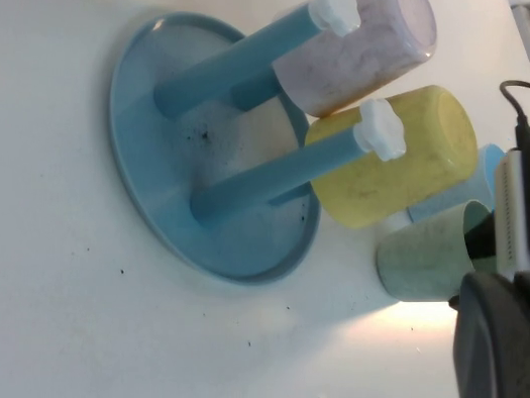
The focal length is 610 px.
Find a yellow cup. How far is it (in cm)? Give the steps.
Location: (368, 189)
Endpoints: (315, 192), (469, 119)
Size in pixels = sqrt((469 - 315)**2 + (192 - 119)**2) = 170 px
True size ~ 10.5 cm
Distance = focal length * true size / size in pixels = 610 * 10.5 / 170 = 37.7 cm
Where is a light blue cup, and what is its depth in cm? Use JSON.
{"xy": [479, 189], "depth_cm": 52.6}
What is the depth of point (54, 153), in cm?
32.6
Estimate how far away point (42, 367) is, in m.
0.29
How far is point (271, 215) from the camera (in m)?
0.43
